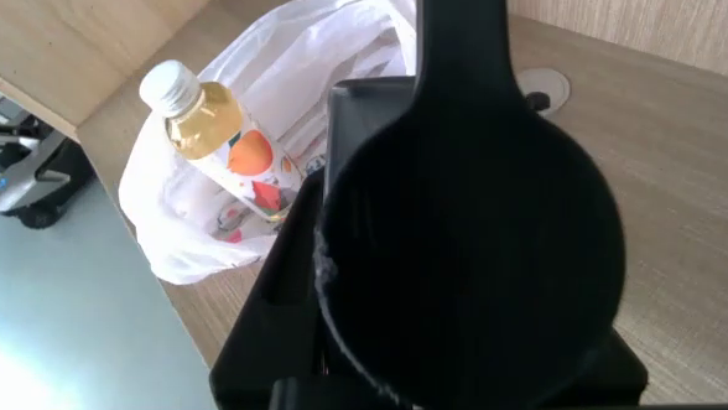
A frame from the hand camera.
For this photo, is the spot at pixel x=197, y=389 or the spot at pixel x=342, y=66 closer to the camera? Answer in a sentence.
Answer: Between the spot at pixel x=197, y=389 and the spot at pixel x=342, y=66, the one more in the foreground is the spot at pixel x=342, y=66.
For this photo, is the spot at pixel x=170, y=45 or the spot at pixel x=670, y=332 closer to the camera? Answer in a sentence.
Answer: Between the spot at pixel x=170, y=45 and the spot at pixel x=670, y=332, the one more in the foreground is the spot at pixel x=670, y=332.
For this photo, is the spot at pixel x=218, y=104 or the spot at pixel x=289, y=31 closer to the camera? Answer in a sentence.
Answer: Between the spot at pixel x=218, y=104 and the spot at pixel x=289, y=31, the one more in the foreground is the spot at pixel x=218, y=104.
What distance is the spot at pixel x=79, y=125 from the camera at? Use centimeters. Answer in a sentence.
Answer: Relative to the camera, the spot at pixel x=79, y=125 sits at a depth of 67.4 cm.
